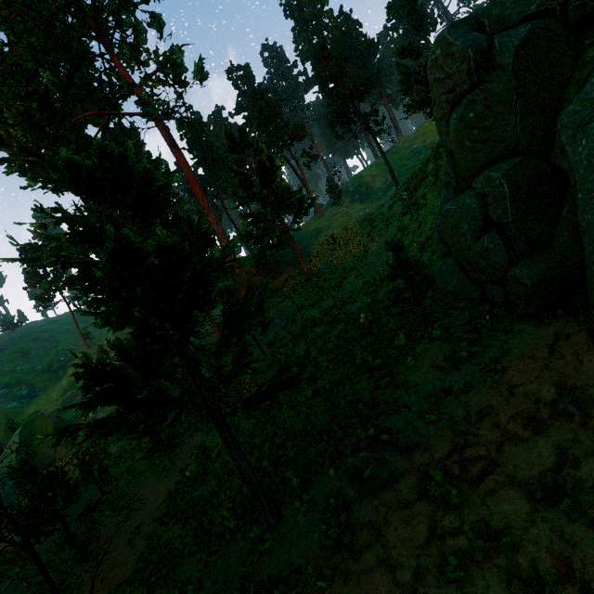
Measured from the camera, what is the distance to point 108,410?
33281 millimetres

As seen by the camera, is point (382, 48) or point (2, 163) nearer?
point (2, 163)

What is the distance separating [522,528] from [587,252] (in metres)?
7.13

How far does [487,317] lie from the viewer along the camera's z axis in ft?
34.4

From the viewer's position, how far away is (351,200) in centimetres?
5741

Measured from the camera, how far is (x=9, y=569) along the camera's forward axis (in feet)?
55.0

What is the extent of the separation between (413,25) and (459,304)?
80164mm

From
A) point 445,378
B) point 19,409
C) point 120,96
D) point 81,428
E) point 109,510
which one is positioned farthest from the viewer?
point 19,409

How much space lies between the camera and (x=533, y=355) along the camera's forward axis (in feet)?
28.6

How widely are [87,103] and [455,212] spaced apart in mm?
45315

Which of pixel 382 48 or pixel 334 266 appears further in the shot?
pixel 382 48

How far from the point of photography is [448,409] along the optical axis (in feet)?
28.1

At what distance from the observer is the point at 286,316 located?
26203mm

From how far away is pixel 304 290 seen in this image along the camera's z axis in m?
27.9

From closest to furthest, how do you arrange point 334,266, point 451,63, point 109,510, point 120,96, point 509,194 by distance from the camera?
point 509,194 < point 451,63 < point 109,510 < point 334,266 < point 120,96

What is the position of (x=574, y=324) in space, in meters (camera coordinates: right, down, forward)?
(8.34, 0.82, 8.91)

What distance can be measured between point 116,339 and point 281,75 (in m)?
88.7

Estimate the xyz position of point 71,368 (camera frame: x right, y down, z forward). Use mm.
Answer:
(-44593, 14067, 58844)

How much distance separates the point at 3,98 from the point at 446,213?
2042 inches

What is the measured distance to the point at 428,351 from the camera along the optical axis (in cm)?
1055

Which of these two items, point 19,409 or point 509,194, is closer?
point 509,194

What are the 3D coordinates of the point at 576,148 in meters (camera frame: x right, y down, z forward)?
(7.85, -4.18, 8.33)

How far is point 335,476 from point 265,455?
4.09m
